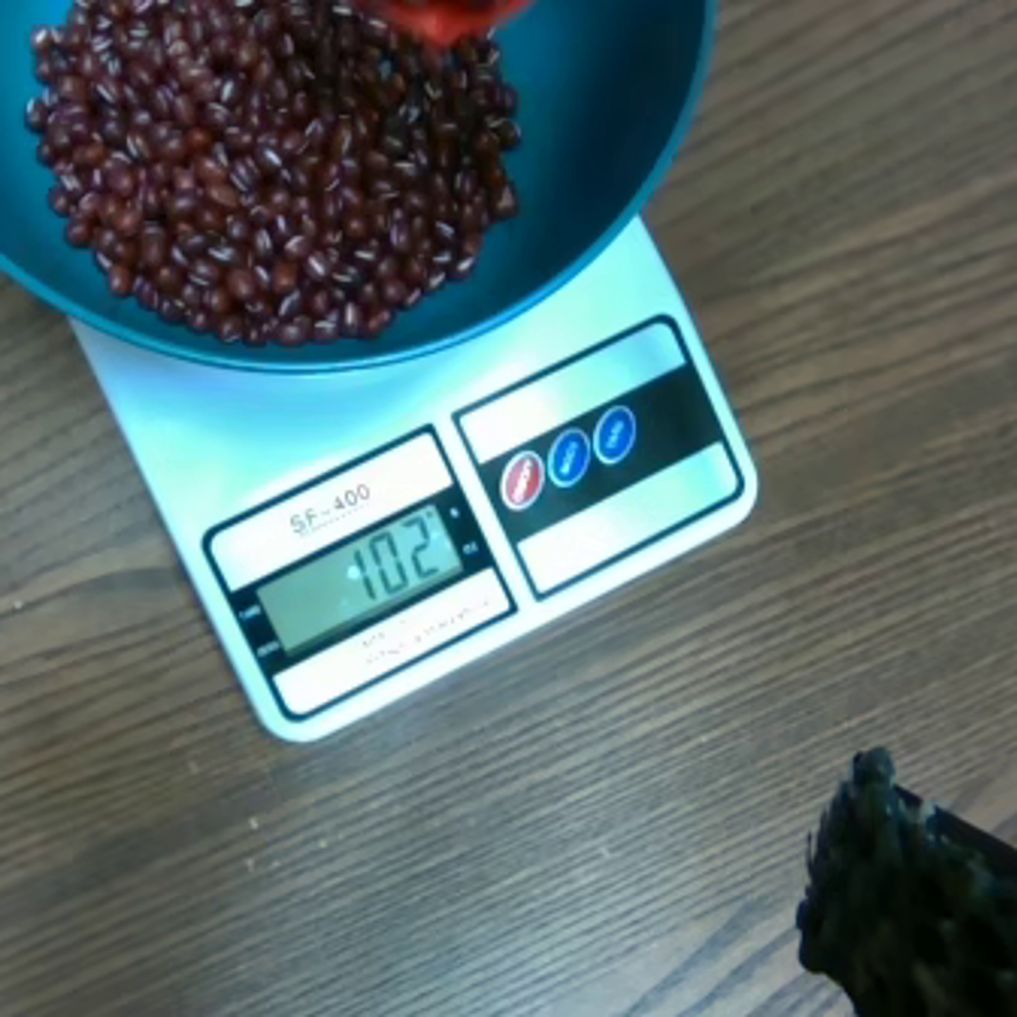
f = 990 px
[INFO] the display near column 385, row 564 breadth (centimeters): 2.0
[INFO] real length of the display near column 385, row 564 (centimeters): 5.2
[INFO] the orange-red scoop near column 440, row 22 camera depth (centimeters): 16.4
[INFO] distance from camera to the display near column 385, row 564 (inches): 10.2
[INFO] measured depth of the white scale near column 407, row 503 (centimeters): 26.0
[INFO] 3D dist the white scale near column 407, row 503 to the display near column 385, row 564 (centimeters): 1.7
